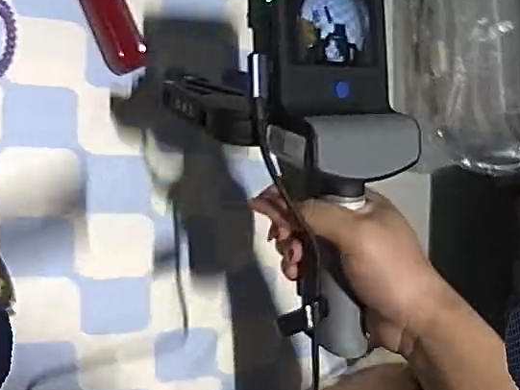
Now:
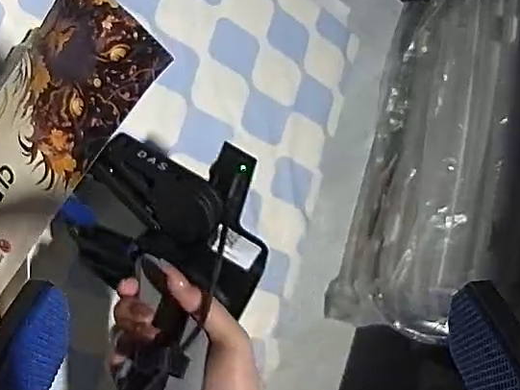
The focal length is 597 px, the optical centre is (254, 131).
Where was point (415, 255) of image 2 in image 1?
[468, 78]
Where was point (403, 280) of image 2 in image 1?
[461, 110]
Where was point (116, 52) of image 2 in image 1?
moved
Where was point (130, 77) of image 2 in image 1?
moved
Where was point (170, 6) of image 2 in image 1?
out of view
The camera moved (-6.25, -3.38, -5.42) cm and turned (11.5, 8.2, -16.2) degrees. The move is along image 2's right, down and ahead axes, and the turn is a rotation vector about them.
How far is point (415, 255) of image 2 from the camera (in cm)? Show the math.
In image 1: (468, 78)
Lens distortion: too large to triangulate
Depth by eye ≈ 70.7 cm
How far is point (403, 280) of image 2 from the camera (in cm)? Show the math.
In image 1: (461, 110)
Lens distortion: too large to triangulate
Depth by eye ≈ 70.4 cm
